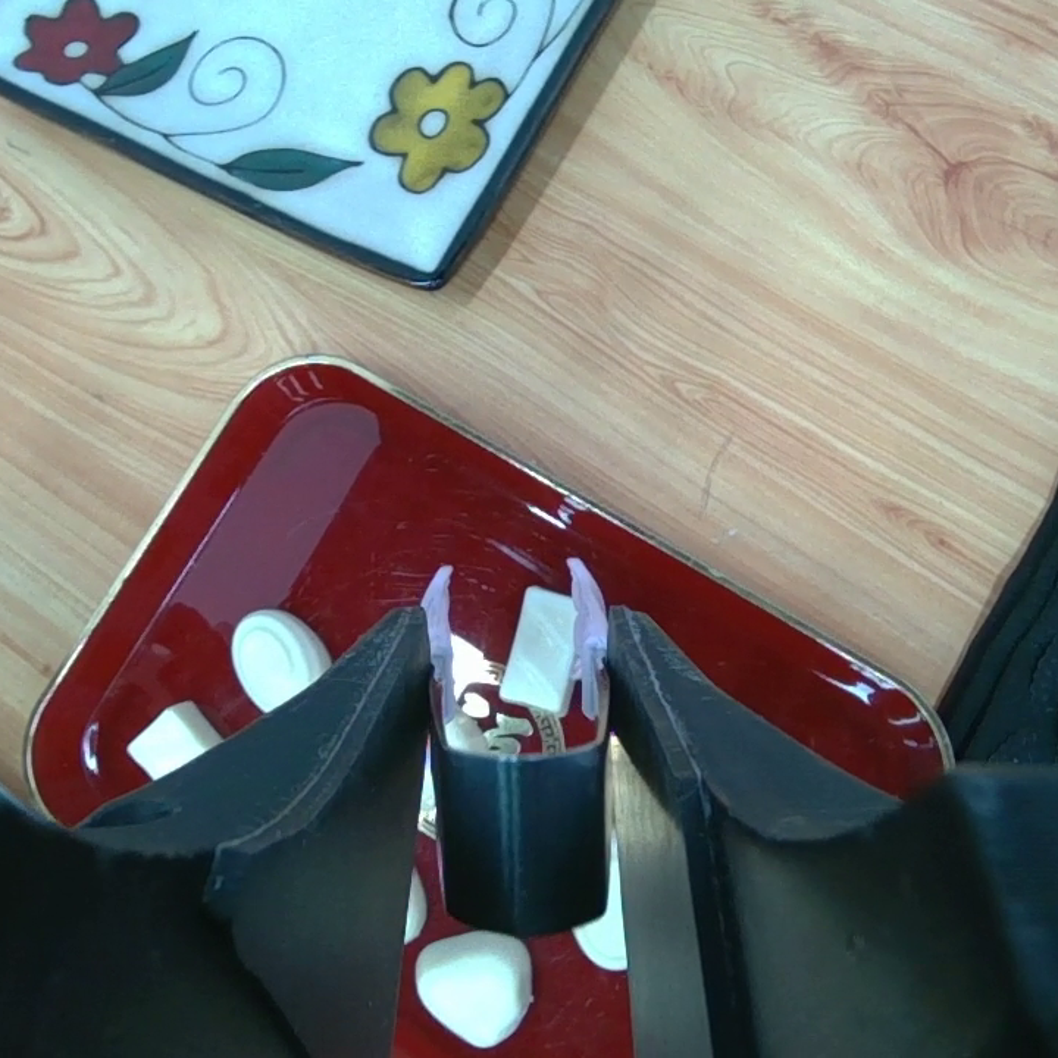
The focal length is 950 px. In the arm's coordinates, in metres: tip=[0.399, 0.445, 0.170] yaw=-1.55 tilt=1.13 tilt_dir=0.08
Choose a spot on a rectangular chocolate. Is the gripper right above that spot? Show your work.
Rectangular chocolate: at (541, 651)
Spot straight below the gripper: (573, 694)
Error right in the image ≈ -0.009 m
Error up in the image ≈ 0.012 m
Image right, in the arm's axes = (cos(yaw), sin(yaw)) = (cos(-1.55), sin(-1.55)) = (0.021, -1.000)
Image up, in the arm's axes = (-sin(yaw), cos(yaw)) = (1.000, 0.021)
Move = error right × image right + error up × image up = -0.009 × (0.021, -1.000) + 0.012 × (1.000, 0.021) = (0.012, 0.009) m
Target = tip + move = (0.399, 0.445) + (0.012, 0.009) = (0.411, 0.454) m
Distance to move = √(0.012² + 0.009²) = 0.015 m
Lined up (within 0.02 m)? 0.015 < 0.02, so yes
